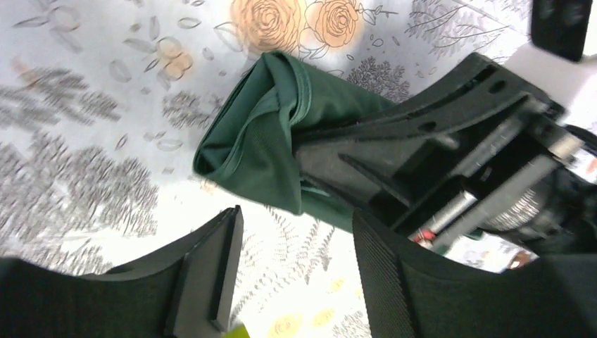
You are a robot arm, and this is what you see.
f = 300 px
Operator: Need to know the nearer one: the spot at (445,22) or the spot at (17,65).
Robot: The spot at (17,65)
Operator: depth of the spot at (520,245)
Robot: Roughly 188 mm
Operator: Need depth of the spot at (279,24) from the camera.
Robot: Roughly 153 mm
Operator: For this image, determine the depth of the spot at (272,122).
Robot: Roughly 141 mm
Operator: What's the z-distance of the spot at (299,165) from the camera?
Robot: Roughly 169 mm
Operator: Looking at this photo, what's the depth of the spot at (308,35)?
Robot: Roughly 163 mm
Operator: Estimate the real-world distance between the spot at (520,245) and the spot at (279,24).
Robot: Roughly 195 mm
